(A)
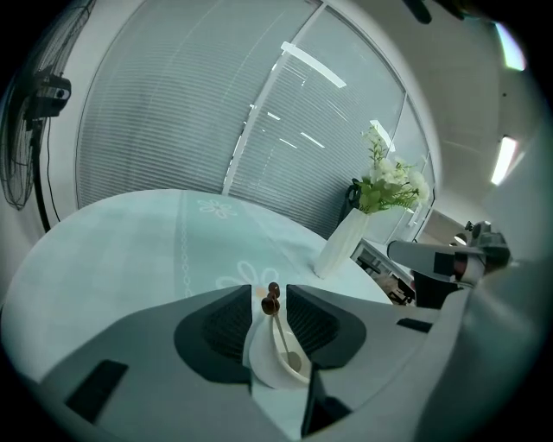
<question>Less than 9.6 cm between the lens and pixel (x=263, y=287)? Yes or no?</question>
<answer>no</answer>
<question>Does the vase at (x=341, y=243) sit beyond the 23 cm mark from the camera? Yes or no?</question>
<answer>yes</answer>
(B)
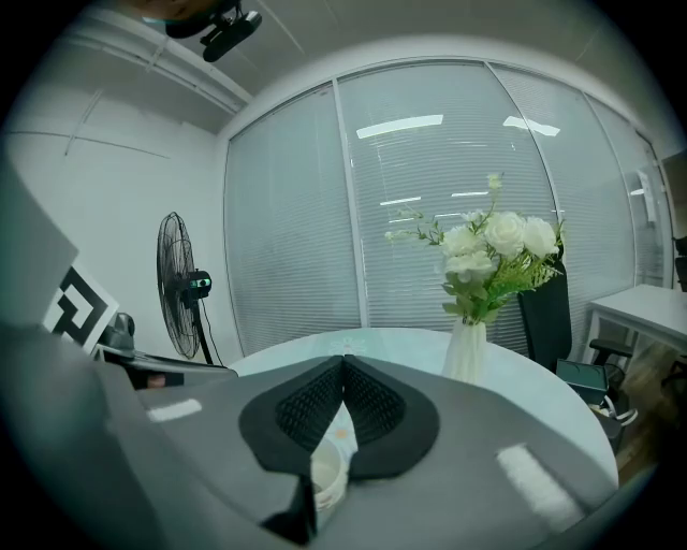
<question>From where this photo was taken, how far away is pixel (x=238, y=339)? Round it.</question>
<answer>The estimated depth of pixel (x=238, y=339) from the camera is 121 cm.</answer>
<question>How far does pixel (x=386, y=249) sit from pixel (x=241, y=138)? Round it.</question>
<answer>The distance of pixel (x=241, y=138) from pixel (x=386, y=249) is about 156 cm.</answer>
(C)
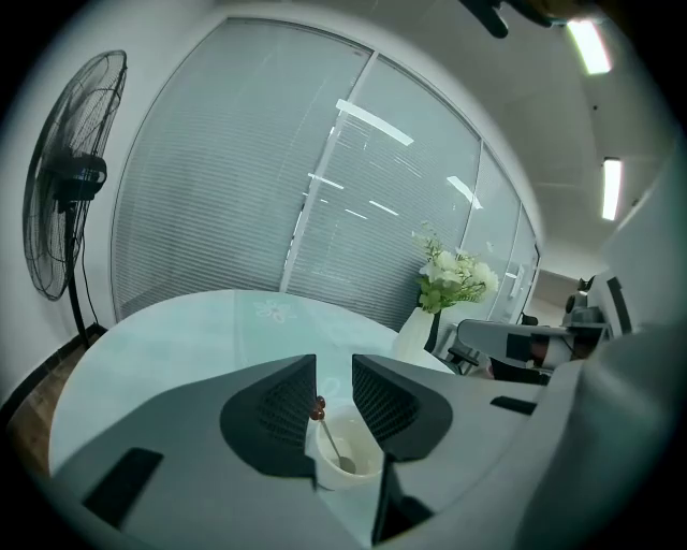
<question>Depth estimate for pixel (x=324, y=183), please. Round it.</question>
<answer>Pixel (x=324, y=183) appears at a camera distance of 69 cm.</answer>
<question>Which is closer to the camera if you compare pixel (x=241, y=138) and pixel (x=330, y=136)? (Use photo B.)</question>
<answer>Of pixel (x=241, y=138) and pixel (x=330, y=136), nearest the camera position is pixel (x=330, y=136).</answer>
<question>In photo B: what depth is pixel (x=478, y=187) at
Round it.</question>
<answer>Pixel (x=478, y=187) is at a depth of 57 cm.</answer>
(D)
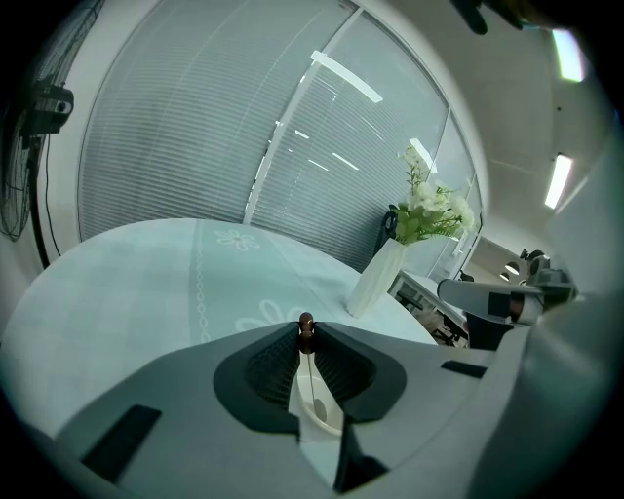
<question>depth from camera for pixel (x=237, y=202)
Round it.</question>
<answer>Pixel (x=237, y=202) has a depth from the camera of 62 cm.</answer>
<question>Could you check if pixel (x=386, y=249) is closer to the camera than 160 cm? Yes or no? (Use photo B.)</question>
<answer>yes</answer>
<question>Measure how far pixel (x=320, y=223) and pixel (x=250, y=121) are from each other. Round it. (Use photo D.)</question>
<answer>The vector from pixel (x=320, y=223) to pixel (x=250, y=121) has a length of 60 cm.</answer>
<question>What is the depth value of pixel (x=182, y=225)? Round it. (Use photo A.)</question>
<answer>The camera sees pixel (x=182, y=225) at a depth of 29 cm.</answer>
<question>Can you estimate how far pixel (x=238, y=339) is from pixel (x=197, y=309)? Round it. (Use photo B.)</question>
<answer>Pixel (x=197, y=309) and pixel (x=238, y=339) are 60 cm apart.</answer>
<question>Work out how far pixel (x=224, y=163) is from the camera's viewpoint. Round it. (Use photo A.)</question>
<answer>From the lens, pixel (x=224, y=163) is about 61 cm away.</answer>
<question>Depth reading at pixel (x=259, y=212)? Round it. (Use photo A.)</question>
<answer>Seen from the camera, pixel (x=259, y=212) lies at a depth of 62 cm.</answer>
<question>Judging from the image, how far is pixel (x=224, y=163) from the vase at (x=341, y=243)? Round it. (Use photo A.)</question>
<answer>The vector from pixel (x=224, y=163) to the vase at (x=341, y=243) has a length of 63 cm.</answer>
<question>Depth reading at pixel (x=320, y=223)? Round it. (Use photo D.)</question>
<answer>Pixel (x=320, y=223) has a depth from the camera of 81 cm.</answer>
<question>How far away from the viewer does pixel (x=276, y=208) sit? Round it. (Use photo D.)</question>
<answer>Seen from the camera, pixel (x=276, y=208) lies at a depth of 69 cm.</answer>
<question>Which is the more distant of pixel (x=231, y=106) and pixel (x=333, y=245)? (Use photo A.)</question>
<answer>Checking pixel (x=231, y=106) against pixel (x=333, y=245), the farther from the camera turns out to be pixel (x=231, y=106).</answer>
